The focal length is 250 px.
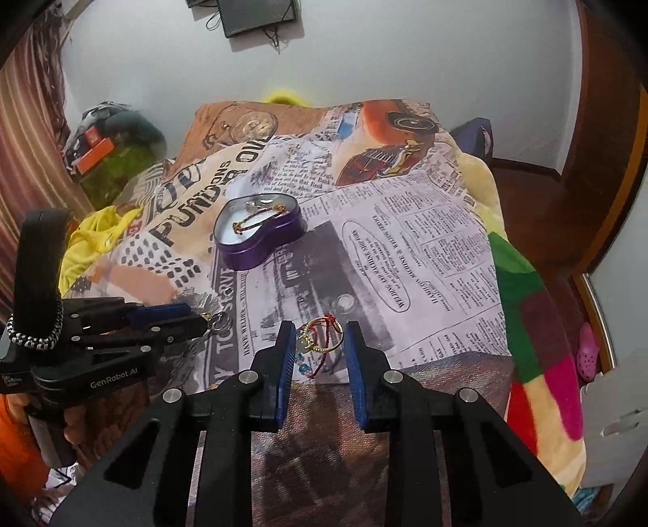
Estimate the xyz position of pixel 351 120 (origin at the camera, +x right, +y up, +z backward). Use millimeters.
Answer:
(103, 429, -634)

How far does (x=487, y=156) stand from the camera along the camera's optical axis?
102.7 centimetres

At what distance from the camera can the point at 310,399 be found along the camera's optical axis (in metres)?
0.146

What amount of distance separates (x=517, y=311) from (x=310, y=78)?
1.444 meters

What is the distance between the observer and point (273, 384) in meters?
0.077

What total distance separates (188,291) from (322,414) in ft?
0.566

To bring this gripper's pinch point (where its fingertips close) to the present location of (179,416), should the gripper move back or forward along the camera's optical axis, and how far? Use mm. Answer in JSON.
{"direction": "back", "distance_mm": 73}

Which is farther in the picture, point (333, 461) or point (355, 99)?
point (355, 99)

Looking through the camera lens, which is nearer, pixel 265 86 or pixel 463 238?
pixel 463 238

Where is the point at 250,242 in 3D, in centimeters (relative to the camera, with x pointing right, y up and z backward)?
(-6.4, 2.5, -23.9)

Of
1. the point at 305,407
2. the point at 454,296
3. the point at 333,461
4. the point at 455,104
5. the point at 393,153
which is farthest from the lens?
the point at 455,104

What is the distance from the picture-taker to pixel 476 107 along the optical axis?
1052 mm

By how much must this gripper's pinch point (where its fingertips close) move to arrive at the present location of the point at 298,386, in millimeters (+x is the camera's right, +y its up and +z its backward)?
(-13, -42, -24)

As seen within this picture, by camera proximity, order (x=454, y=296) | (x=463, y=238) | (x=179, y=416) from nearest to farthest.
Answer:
(x=179, y=416) → (x=454, y=296) → (x=463, y=238)

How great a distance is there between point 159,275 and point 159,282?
0.012 metres

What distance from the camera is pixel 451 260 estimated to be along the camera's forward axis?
0.718 feet

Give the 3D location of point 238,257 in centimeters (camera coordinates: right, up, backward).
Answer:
(-7.7, 1.1, -24.3)

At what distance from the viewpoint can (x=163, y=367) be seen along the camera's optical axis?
0.161 metres

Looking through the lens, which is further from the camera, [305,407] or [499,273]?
[499,273]

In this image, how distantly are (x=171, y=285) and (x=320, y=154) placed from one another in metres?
0.298

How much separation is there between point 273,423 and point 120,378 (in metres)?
0.096

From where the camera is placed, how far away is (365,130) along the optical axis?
559 mm

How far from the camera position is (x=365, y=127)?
0.567 m

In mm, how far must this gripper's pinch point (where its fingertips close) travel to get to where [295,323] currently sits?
65

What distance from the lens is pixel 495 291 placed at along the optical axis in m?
0.187

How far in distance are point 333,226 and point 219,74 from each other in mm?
1465

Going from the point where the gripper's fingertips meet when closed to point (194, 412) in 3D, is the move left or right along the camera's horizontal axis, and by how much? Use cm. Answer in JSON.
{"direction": "left", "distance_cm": 4.0}
